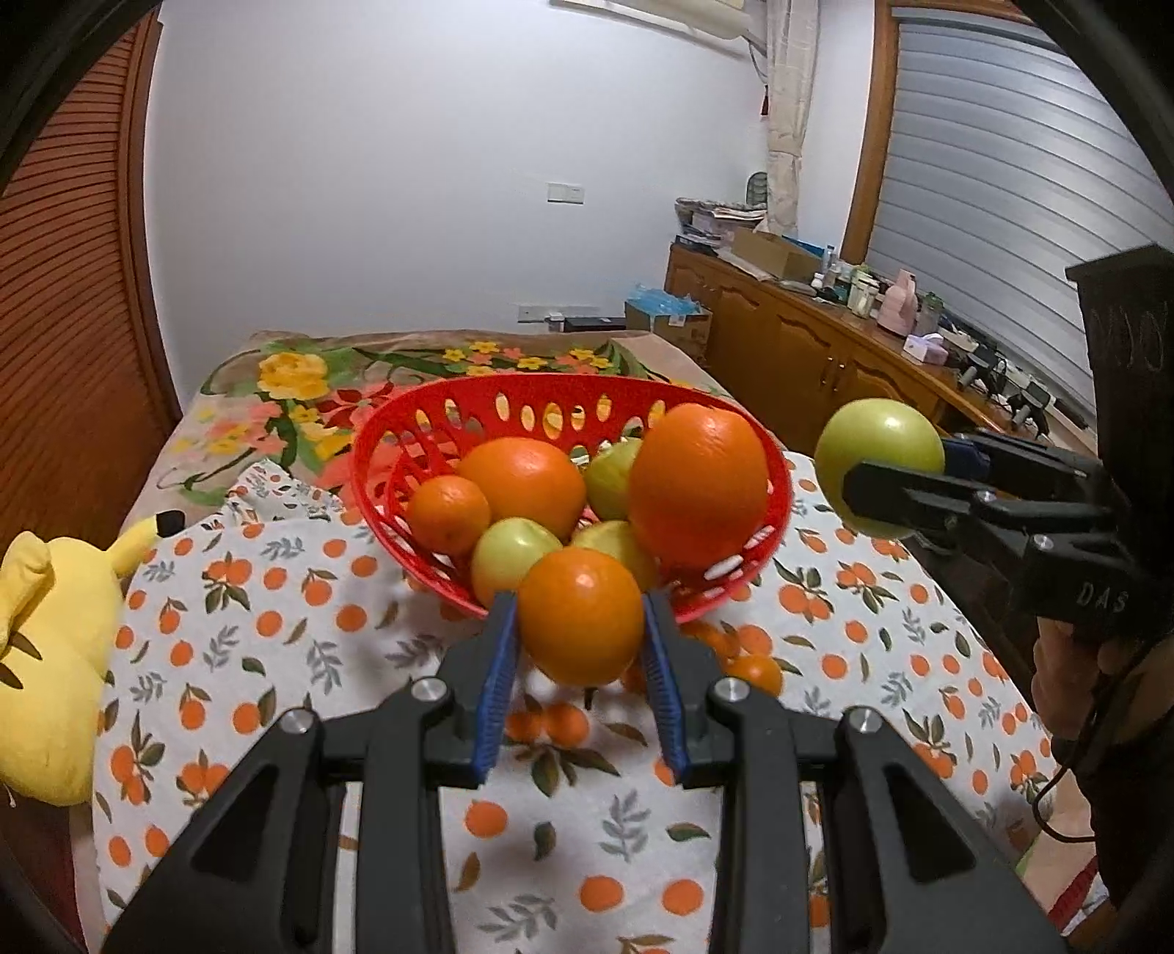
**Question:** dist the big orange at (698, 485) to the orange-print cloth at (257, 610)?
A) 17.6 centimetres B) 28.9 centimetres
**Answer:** B) 28.9 centimetres

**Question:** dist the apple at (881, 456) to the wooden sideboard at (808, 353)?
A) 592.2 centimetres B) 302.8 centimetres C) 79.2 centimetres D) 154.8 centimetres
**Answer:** D) 154.8 centimetres

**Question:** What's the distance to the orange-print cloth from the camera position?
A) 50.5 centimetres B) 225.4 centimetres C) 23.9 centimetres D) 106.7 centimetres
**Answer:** C) 23.9 centimetres

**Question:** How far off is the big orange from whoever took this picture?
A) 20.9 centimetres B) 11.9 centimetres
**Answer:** A) 20.9 centimetres

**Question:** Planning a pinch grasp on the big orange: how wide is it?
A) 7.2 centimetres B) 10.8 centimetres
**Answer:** A) 7.2 centimetres

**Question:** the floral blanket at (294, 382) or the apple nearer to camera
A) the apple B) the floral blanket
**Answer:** A) the apple

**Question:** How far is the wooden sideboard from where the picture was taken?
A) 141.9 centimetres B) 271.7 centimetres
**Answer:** A) 141.9 centimetres

